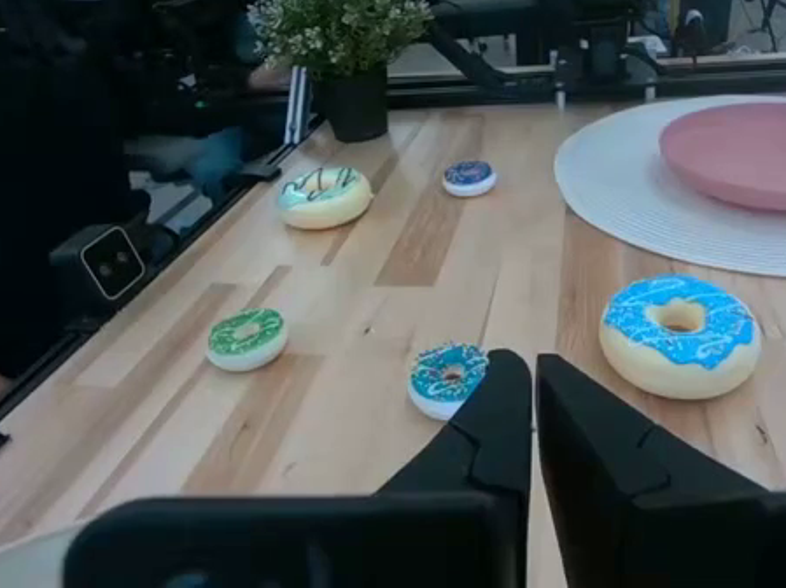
Question: If the fingers spread to 4 cm, is the blue-iced donut located at (x=655, y=336) narrow enough for them? (yes/no)
Answer: No.

Question: Which is it for the blue-iced donut located at (x=655, y=336) to reach the pink dish located at (x=772, y=156): farther from the camera, or closer to it?
Answer: farther

Question: is the blue donut located at (x=706, y=345) closer to the camera than the pink dish located at (x=772, y=156) or farther? one word please
Answer: closer

Question: Starting at the blue donut located at (x=706, y=345) in the picture, would you move down or up to reach the pink dish located at (x=772, y=156)?
Answer: up

Question: In the image, to move the blue-iced donut located at (x=655, y=336) to the pink dish located at (x=772, y=156), is the direction down or up?
Answer: up

